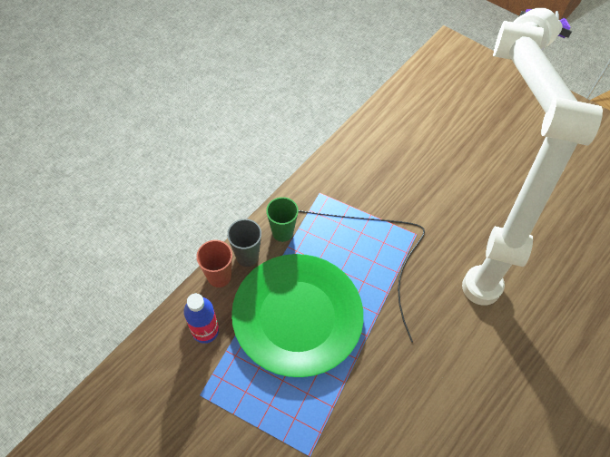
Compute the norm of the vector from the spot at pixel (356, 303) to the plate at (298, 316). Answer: 0.12 m
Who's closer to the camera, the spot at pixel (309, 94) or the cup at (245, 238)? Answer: the cup at (245, 238)
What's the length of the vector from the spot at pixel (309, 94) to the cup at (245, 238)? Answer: 1.54 m
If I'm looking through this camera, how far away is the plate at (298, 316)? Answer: 1.22 m
